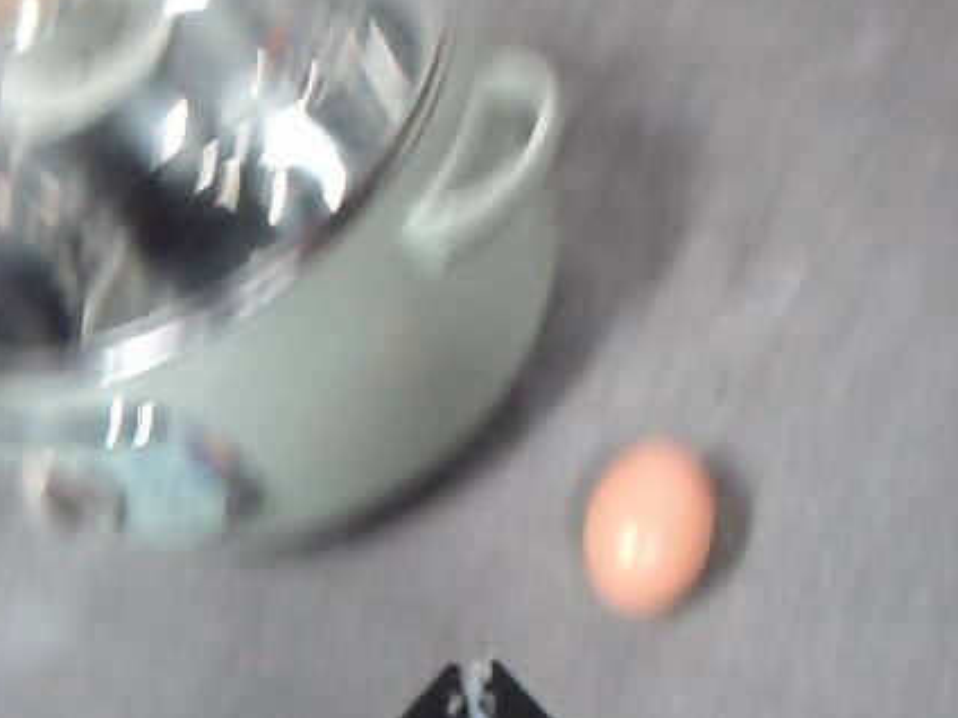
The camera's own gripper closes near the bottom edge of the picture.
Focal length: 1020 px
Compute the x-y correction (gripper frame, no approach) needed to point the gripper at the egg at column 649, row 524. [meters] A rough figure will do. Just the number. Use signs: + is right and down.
[+0.06, +0.06]
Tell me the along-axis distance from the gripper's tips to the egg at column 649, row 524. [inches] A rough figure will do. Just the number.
8
